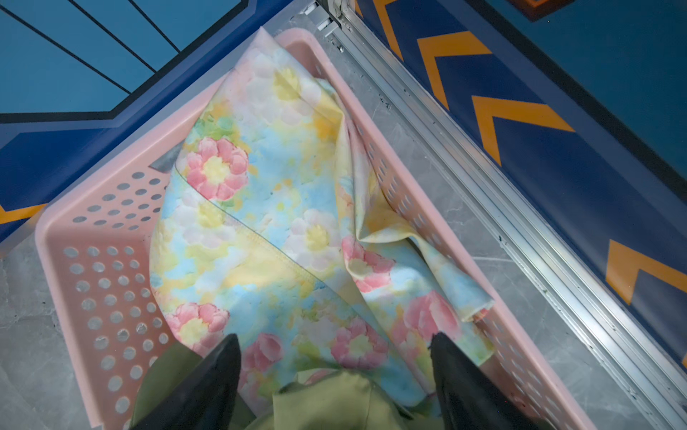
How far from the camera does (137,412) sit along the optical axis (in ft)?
0.519

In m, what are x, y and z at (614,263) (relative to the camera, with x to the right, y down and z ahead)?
(0.249, 0.046, 0.214)

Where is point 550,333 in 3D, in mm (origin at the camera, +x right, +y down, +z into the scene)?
(176, 96, 197)

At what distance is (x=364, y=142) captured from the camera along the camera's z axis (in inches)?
7.22

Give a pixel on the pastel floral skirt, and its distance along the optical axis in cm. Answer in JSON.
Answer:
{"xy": [267, 223], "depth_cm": 20.8}

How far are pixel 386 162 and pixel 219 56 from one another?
27.7 cm

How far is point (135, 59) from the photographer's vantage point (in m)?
0.257

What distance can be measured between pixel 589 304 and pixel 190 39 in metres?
0.494

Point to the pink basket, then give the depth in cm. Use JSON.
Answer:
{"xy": [93, 278], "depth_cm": 19.4}

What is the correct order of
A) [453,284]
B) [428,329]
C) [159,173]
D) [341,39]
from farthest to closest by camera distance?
[341,39] > [159,173] > [428,329] > [453,284]

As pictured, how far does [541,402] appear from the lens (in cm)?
15.0

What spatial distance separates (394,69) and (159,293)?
334mm

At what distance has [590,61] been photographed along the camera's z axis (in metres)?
0.144

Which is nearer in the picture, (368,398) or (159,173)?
(368,398)

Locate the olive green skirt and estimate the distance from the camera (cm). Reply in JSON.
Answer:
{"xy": [335, 402], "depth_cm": 13.5}

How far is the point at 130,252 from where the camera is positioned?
235 mm

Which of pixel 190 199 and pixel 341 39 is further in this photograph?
pixel 341 39

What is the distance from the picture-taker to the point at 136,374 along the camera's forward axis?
0.597 ft

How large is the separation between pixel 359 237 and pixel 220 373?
0.369 feet

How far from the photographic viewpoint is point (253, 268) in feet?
0.691
